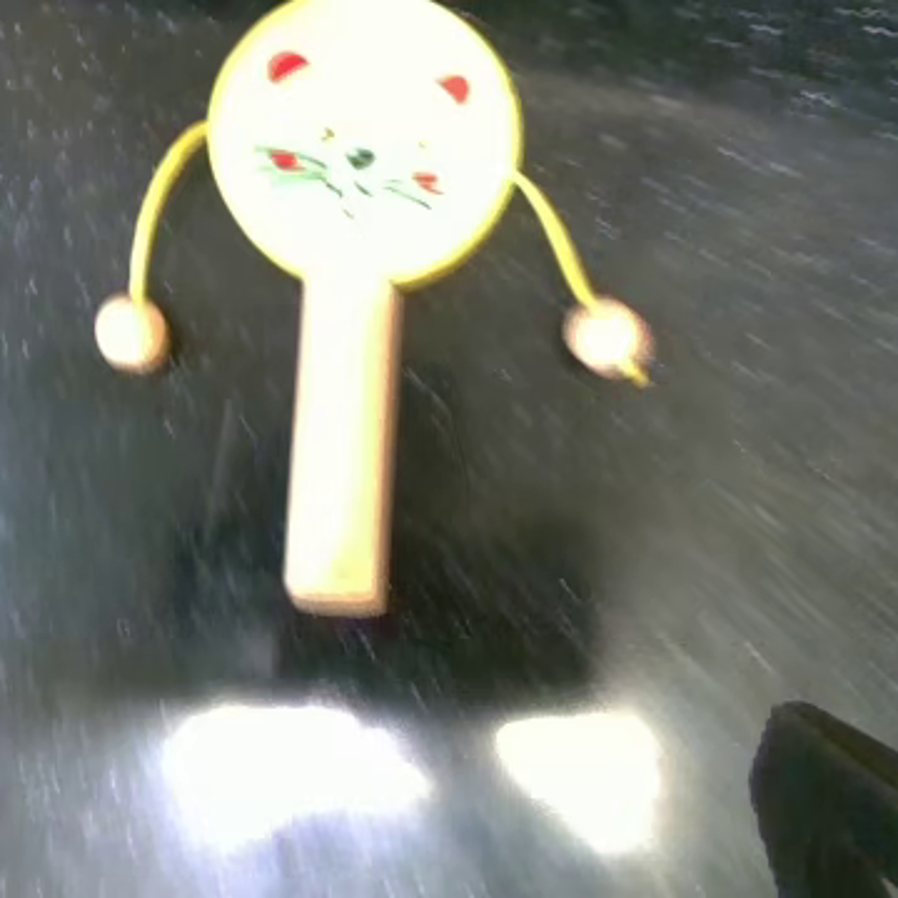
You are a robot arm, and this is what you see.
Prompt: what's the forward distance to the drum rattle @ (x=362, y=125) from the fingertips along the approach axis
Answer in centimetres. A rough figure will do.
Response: 6 cm

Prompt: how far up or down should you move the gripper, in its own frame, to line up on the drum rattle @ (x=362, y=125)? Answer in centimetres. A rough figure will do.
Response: up by 6 cm

